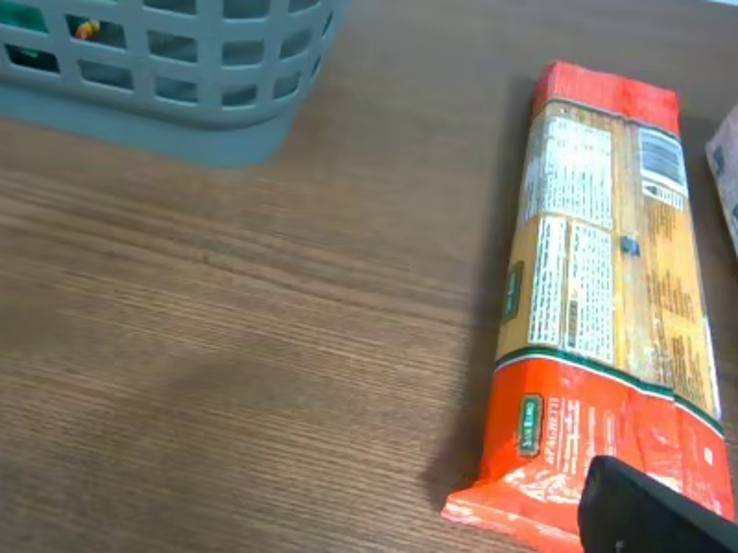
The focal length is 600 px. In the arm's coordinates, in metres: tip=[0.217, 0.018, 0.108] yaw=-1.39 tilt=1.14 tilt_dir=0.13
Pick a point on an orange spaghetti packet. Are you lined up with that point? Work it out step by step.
Orange spaghetti packet: at (606, 386)
Where the gripper would land if it went straight down: below the picture
Error right in the picture: about 0.124 m
Error up in the picture: about 0.073 m
Picture right, in the arm's axes = (cos(yaw), sin(yaw)) = (cos(-1.39), sin(-1.39)) = (0.180, -0.984)
Picture up, in the arm's axes = (-sin(yaw), cos(yaw)) = (0.984, 0.180)
Move = error right * picture right + error up * picture up = 0.124 * (0.180, -0.984) + 0.073 * (0.984, 0.180) = (0.094, -0.109) m
Target = tip + move = (0.217, 0.018) + (0.094, -0.109) = (0.311, -0.091) m
Distance to move = sqrt(0.094^2 + (-0.109)^2) = 0.144 m
Lined up (within 0.02 m)? 0.144 >= 0.02, so no
